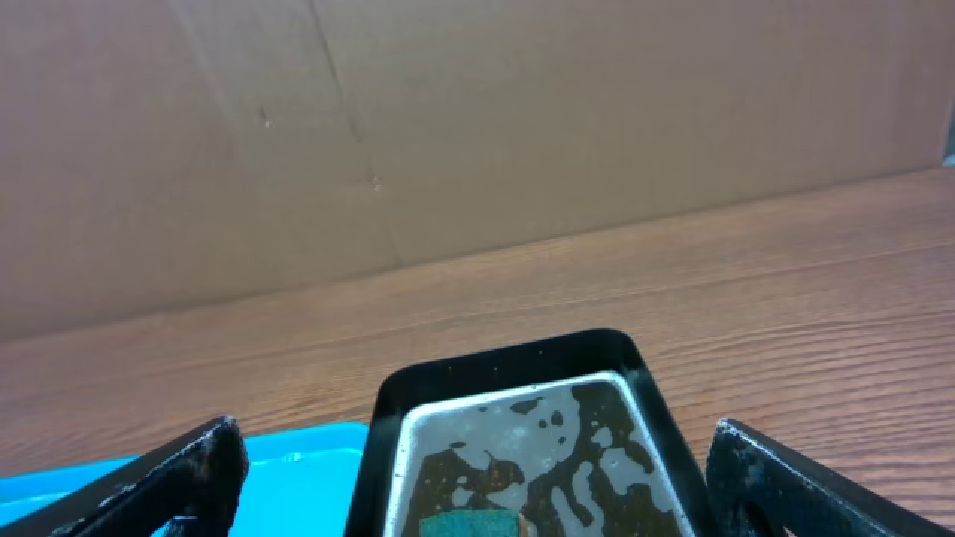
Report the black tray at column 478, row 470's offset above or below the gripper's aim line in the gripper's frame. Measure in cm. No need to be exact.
down: 18
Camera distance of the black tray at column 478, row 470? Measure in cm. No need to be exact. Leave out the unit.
32
